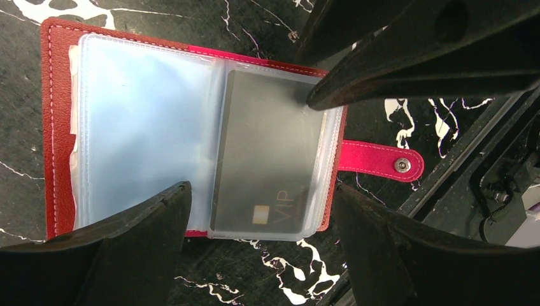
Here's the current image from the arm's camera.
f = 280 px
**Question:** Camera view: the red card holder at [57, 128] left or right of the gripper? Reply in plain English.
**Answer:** The side of the gripper that the red card holder is on is the left.

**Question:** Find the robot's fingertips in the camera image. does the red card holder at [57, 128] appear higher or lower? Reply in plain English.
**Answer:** The red card holder at [57, 128] is higher in the camera image.

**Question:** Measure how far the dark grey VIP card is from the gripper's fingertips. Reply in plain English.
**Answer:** The distance separating the dark grey VIP card from the fingertips is 1.6cm.

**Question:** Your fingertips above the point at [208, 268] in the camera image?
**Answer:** Yes.

